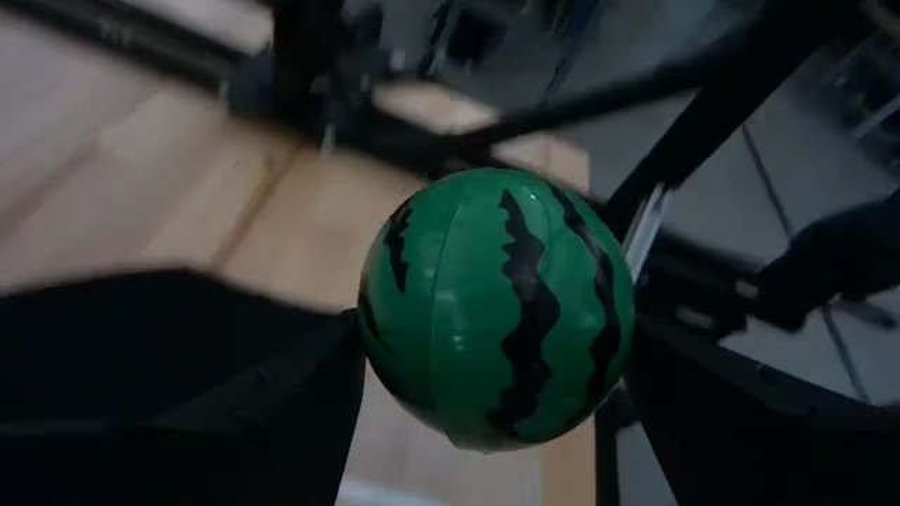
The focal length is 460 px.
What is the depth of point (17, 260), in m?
0.312
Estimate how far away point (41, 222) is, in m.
0.334
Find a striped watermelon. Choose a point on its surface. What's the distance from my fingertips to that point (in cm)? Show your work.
Where the fingertips would meet: pixel (495, 336), depth ≈ 11.0 cm
Striped watermelon: pixel (495, 308), depth ≈ 8.1 cm
Forward = object depth − fingertip depth = 8.1 − 11.0 = -2.9 cm
Right of the fingertips ≈ -0.3 cm
Down from the fingertips ≈ -1.0 cm
Total distance = √(forward² + right² + down²) = √((-2.9)² + (-0.3)² + (-1.0)²) = 3.1 cm
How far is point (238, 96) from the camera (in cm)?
46.0
